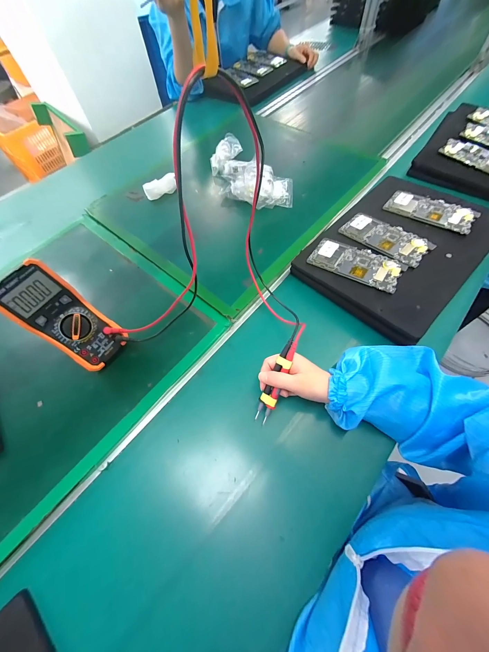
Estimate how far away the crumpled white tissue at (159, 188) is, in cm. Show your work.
Edges: (145, 194), (175, 180)
Actual size ≈ 8.4 cm
Apparent size = √((175 − 145)² + (194 − 180)²) = 33 px
Focal length ≈ 250 px
Distance = focal length × actual size / apparent size = 250 × 8.4 / 33 = 63.6 cm
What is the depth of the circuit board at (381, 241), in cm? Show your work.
Edges: (348, 220), (423, 256)
Actual size ≈ 15.6 cm
Apparent size = √((423 − 348)² + (256 − 220)²) = 83 px
Distance = focal length × actual size / apparent size = 250 × 15.6 / 83 = 47.0 cm
